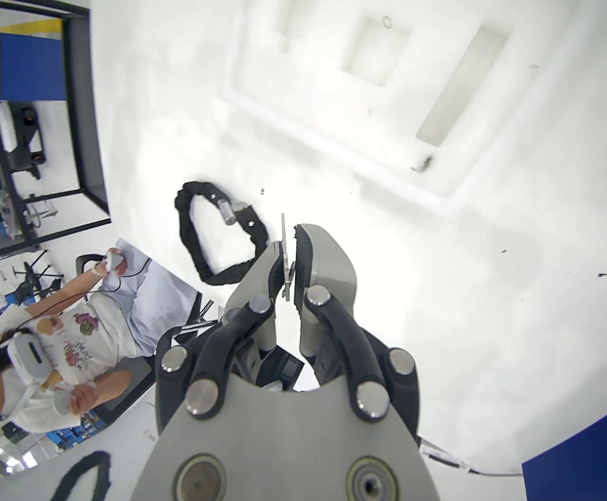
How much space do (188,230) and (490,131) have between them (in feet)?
1.493

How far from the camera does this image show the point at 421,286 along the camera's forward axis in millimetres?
283

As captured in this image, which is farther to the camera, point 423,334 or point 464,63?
point 423,334

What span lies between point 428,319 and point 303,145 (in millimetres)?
284

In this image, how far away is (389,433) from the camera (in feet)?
0.175

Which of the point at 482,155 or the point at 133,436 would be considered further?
the point at 133,436

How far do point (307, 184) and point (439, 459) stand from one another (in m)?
1.575

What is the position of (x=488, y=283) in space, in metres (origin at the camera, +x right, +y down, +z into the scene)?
(0.222, 0.049, 0.245)

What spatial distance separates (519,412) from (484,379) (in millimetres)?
71

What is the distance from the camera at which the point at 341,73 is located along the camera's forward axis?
0.215 meters

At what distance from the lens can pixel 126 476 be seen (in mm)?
325

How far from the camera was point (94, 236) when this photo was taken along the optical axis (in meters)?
2.211

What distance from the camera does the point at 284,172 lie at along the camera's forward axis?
32.0 centimetres

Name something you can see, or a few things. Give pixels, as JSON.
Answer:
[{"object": "chain lock", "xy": [209, 236]}, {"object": "thin metal key", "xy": [285, 236]}]

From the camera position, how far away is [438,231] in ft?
0.829

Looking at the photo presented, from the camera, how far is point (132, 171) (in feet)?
1.596

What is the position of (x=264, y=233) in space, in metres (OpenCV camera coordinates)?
(-0.048, -0.011, 0.360)

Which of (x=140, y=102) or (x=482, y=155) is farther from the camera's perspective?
(x=140, y=102)
